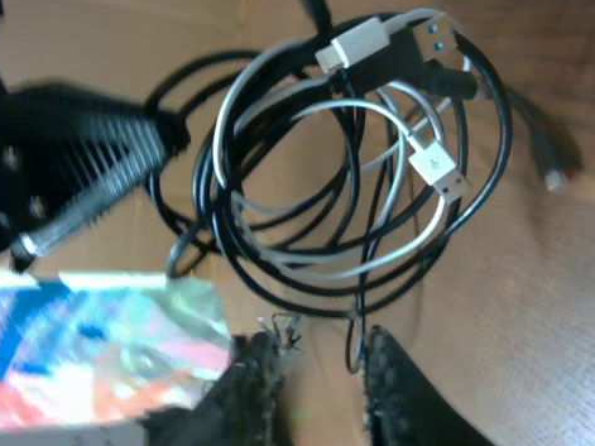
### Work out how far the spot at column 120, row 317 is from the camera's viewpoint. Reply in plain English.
From the lens, the spot at column 120, row 317 is about 103.1 centimetres away.

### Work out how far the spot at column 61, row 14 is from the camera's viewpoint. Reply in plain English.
From the lens, the spot at column 61, row 14 is about 76.7 centimetres away.

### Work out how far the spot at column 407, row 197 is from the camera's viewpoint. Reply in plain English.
From the lens, the spot at column 407, row 197 is about 30.5 centimetres away.

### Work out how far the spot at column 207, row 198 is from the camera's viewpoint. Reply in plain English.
From the lens, the spot at column 207, row 198 is about 15.6 centimetres away.

